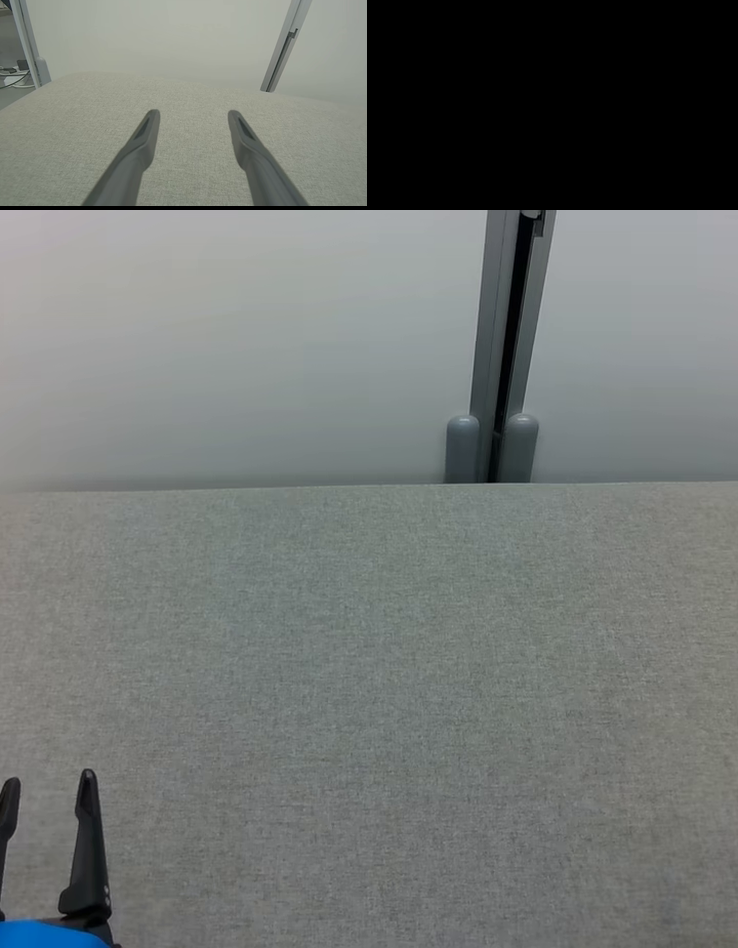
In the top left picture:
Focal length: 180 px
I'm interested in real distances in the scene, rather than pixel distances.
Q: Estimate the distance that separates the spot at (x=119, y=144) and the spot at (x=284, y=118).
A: 29.5 centimeters.
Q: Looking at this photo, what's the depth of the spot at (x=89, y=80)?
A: 43.0 centimeters.
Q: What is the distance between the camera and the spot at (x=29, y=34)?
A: 79.5 centimeters.
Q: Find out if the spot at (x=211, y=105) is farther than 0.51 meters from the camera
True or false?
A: False.
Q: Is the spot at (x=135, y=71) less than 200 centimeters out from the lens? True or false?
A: True.
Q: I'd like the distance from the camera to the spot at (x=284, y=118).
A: 33.3 centimeters.
